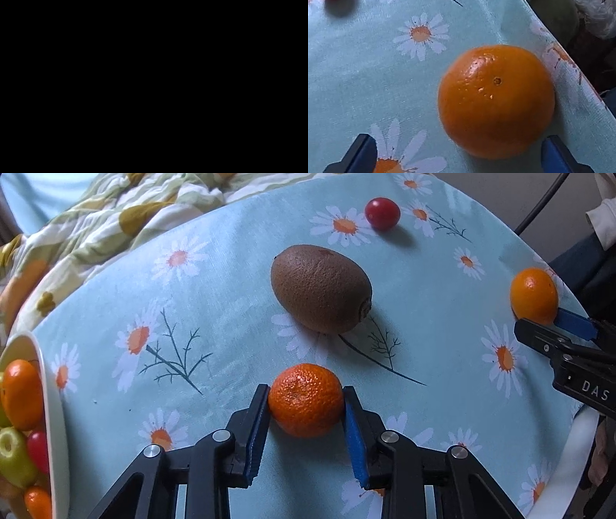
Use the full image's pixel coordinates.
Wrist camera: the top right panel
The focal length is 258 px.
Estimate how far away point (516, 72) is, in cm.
11.2
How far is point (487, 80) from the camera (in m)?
0.112
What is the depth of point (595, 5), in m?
0.569
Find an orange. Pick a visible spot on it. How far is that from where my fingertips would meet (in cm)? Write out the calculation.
Where the fingertips would meet: at (459, 143), depth ≈ 12.9 cm
Orange: at (496, 101), depth ≈ 10.8 cm
Forward = object depth − fingertip depth = 10.8 − 12.9 = -2.1 cm
Right of the fingertips ≈ 1.6 cm
Down from the fingertips ≈ -2.4 cm
Straight-line distance = √(forward² + right² + down²) = √((-2.1)² + 1.6² + (-2.4)²) = 3.6 cm
